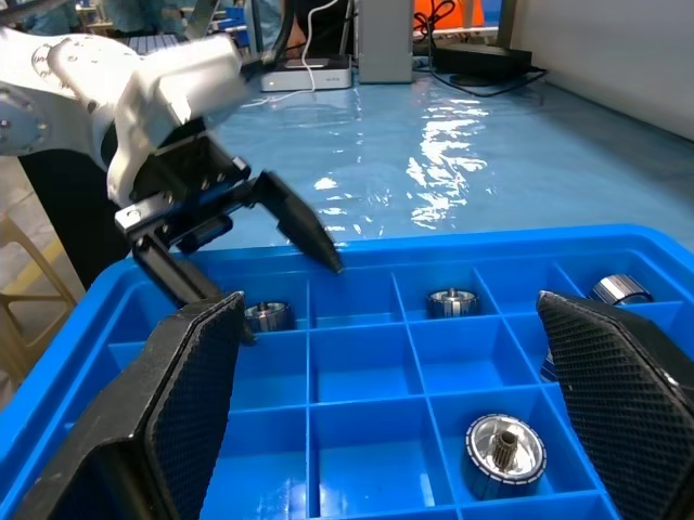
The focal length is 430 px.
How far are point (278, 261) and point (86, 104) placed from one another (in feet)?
0.45

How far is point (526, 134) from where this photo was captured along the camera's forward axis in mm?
622

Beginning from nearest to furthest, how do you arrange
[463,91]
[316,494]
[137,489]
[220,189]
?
[137,489] → [316,494] → [220,189] → [463,91]

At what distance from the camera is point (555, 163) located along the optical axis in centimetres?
53.0

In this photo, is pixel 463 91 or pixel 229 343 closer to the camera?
pixel 229 343

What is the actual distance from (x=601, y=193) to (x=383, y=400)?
394 millimetres

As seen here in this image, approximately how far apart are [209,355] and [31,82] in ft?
0.80

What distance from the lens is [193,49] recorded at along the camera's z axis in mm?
172

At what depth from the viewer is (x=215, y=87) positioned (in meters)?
0.17

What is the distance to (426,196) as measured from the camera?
457 millimetres

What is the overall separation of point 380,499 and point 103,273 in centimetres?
19.6

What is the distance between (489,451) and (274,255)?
155mm

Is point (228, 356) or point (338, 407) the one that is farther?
point (338, 407)

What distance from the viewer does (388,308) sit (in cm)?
27.7

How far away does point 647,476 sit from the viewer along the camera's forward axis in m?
0.07

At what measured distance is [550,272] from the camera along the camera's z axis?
26.8cm

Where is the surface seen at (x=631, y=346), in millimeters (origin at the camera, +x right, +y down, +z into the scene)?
(49, 14, 71)

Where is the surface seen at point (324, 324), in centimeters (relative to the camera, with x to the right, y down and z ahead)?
(-0.9, 4.0, 27.3)

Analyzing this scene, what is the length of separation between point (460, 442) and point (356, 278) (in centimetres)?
11.0

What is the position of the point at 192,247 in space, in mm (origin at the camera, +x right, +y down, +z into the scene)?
(-83, -8, 241)

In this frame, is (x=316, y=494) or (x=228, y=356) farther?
(x=316, y=494)

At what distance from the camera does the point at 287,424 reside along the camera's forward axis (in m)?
0.20

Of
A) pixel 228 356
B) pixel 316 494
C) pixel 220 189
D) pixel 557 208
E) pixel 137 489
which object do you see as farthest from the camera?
pixel 557 208
